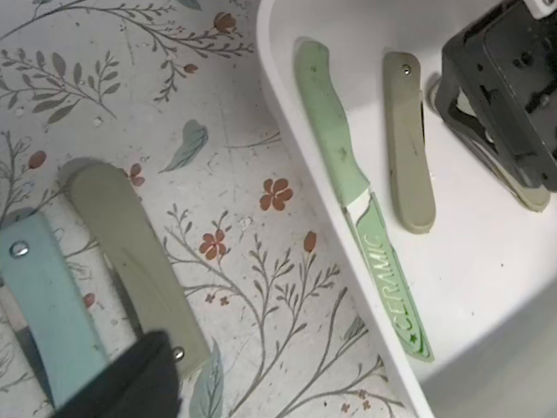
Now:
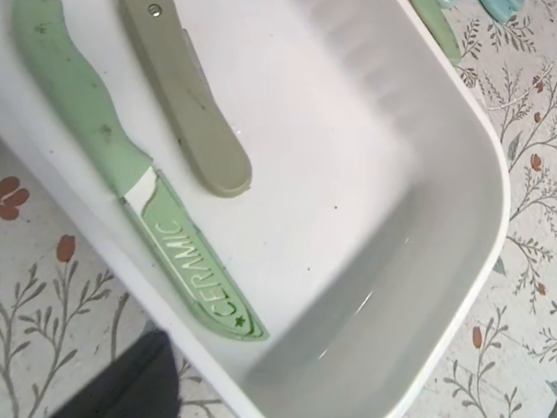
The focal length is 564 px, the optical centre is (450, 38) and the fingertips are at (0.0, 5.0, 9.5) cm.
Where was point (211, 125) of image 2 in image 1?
[416, 168]
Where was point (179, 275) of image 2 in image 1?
[374, 283]
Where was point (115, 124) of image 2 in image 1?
[349, 149]
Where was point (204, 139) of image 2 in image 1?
[409, 178]
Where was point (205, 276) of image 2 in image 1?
[393, 290]
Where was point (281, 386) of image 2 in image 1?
[444, 407]
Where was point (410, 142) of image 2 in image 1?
out of view
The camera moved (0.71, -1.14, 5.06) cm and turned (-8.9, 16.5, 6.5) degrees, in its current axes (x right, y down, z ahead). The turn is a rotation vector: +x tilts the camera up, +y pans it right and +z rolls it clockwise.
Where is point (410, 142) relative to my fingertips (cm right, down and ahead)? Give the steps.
In image 1: out of view, so can't triangulate
Depth by eye ≈ 32.9 cm
Right of the camera ≈ -2.3 cm
Down from the camera ≈ 5.7 cm
From the fingertips = (right, down, depth) - fingertips = (-2.3, 5.7, 32.9) - (0.0, 5.0, 9.5) = (-2.3, 0.7, 23.4) cm
Between the fingers? no
